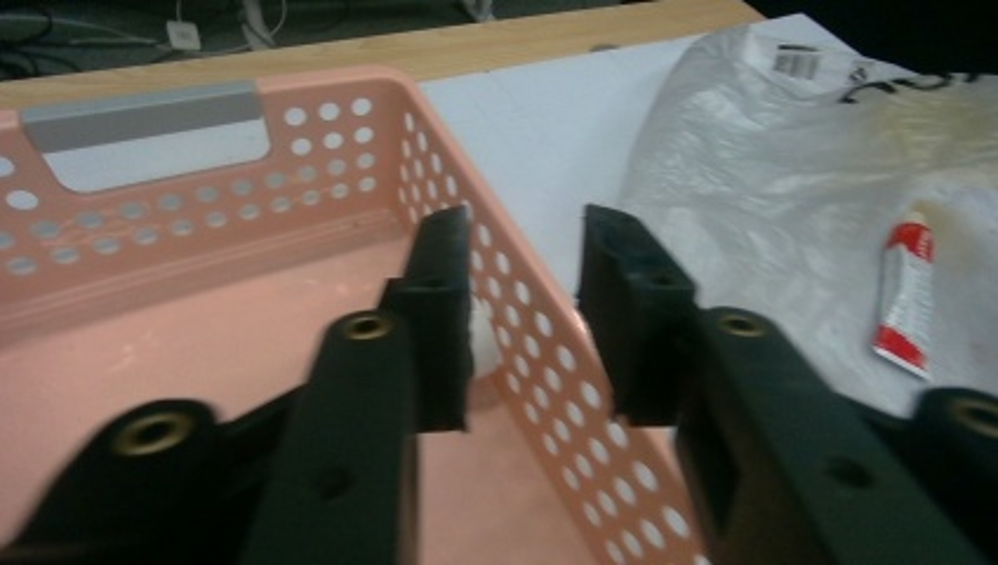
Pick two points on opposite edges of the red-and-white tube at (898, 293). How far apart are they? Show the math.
Physical span ≈ 2.8 cm
Edges: (881, 293), (930, 295)
Apparent span = sqrt((930 - 881)^2 + (295 - 293)^2) = 49 px
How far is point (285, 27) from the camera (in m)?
1.374
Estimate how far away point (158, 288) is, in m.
0.239
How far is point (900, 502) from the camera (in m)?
0.049
